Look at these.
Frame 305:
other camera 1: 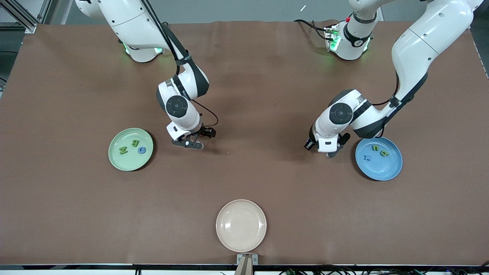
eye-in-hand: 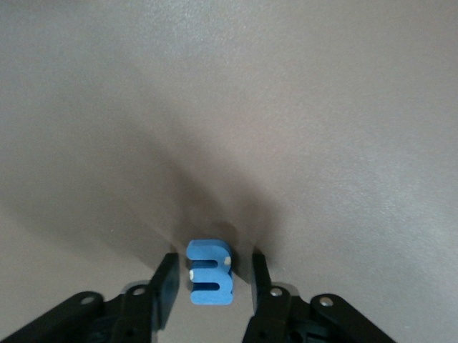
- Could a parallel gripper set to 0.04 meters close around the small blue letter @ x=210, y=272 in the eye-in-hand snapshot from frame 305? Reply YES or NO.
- YES.
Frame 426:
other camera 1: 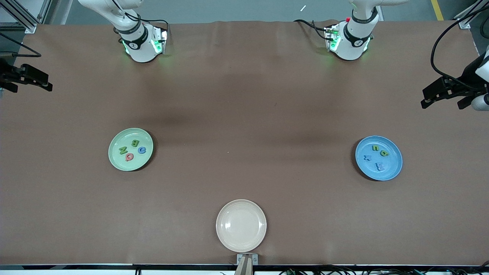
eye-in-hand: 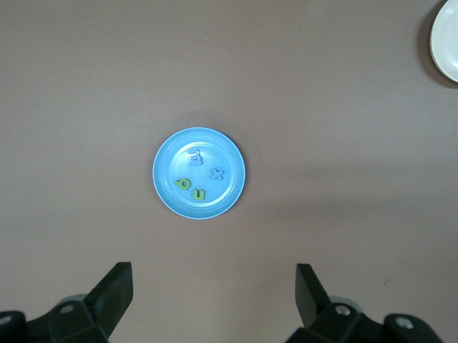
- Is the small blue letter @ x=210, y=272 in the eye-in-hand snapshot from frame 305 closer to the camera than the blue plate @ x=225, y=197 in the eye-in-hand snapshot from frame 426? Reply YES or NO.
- YES.
